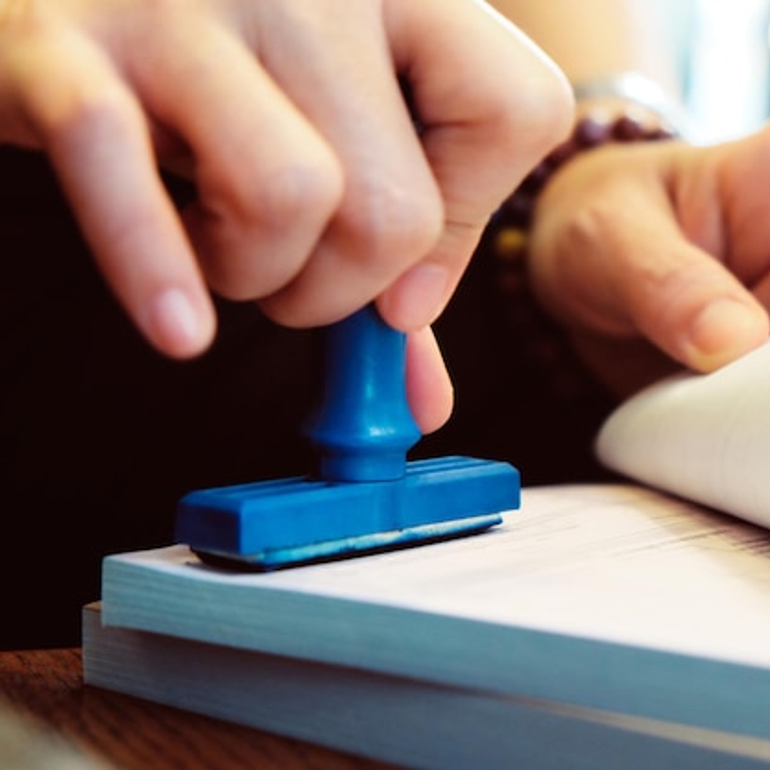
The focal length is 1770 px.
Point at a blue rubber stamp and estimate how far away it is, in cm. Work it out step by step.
Position in the image: (349, 473)
Edge pixels: (191, 547), (501, 462)
Size in pixels = √((501 − 191)² + (547 − 462)²) = 321 px
True size ≈ 6.2 cm
Distance from the camera = focal length × true size / size in pixels = 1770 × 6.2 / 321 = 34.2 cm
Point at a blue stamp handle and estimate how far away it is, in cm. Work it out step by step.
Position in the image: (364, 401)
Edge pixels: (362, 481), (368, 305)
Size in pixels = √((368 − 362)² + (481 − 305)²) = 176 px
True size ≈ 3.4 cm
Distance from the camera = focal length × true size / size in pixels = 1770 × 3.4 / 176 = 34.2 cm
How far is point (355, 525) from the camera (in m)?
0.33
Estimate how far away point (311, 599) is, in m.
0.30
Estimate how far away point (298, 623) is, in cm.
30.0
